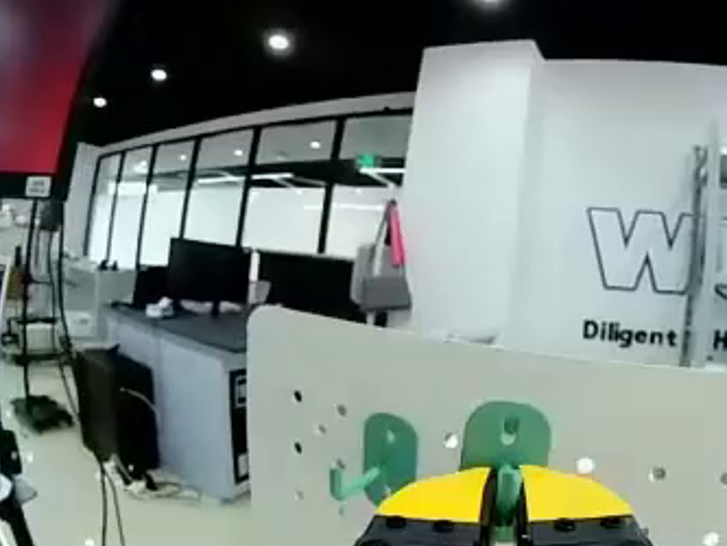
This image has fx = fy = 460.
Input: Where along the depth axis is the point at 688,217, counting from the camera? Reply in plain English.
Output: The z-distance from the camera to the point at 688,217 is 6.5ft.
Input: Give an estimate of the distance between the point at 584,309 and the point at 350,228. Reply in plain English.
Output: A string stretched from the point at 584,309 to the point at 350,228 would measure 6.6ft.
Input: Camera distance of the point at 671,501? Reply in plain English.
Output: From the lens, the point at 671,501 is about 0.4ft away.
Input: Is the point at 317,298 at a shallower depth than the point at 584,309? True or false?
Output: false
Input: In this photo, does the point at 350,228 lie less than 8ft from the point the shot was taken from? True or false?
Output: false
